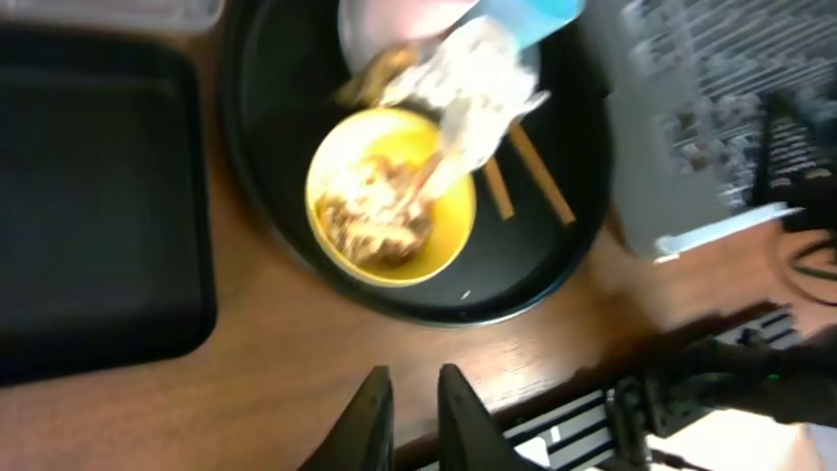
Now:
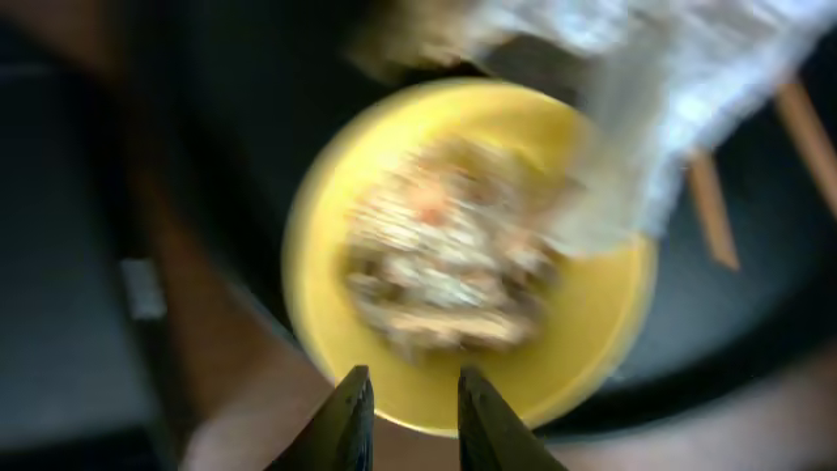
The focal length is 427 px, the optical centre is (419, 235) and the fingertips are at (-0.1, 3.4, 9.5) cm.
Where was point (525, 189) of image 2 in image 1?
[412, 175]
